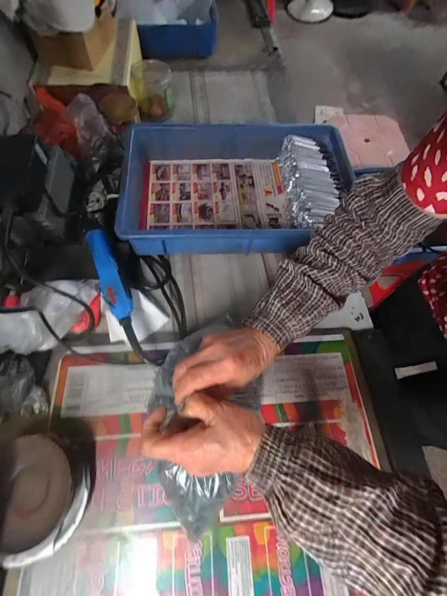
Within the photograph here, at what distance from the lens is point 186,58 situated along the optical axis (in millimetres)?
780

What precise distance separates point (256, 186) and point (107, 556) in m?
0.652

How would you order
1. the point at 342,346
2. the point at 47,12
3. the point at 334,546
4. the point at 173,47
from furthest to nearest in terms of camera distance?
the point at 173,47
the point at 47,12
the point at 342,346
the point at 334,546

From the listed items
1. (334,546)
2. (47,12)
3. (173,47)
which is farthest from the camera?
(173,47)

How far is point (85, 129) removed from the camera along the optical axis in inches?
20.56

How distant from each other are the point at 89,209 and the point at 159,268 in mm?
199

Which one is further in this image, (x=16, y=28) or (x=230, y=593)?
(x=16, y=28)

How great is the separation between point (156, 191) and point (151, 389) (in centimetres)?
40.4

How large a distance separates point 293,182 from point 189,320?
330mm

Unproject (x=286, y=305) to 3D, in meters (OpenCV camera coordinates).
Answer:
(0.076, 0.009, 0.322)

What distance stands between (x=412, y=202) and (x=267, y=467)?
0.295 m

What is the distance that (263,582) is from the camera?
32.1cm

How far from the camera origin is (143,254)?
48.5cm

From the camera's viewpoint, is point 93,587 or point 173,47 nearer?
point 93,587

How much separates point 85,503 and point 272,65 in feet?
3.676

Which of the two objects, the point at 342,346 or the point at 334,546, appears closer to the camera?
the point at 334,546

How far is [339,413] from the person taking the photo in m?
0.406

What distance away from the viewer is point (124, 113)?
609mm

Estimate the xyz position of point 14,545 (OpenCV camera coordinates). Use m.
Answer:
(-0.230, 0.273, 0.295)

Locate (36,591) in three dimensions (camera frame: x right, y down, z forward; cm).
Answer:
(-21.6, 34.0, 30.9)

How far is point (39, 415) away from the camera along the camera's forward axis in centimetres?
37.9

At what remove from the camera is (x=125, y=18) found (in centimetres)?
69.3

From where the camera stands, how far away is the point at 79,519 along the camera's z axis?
33.2 centimetres
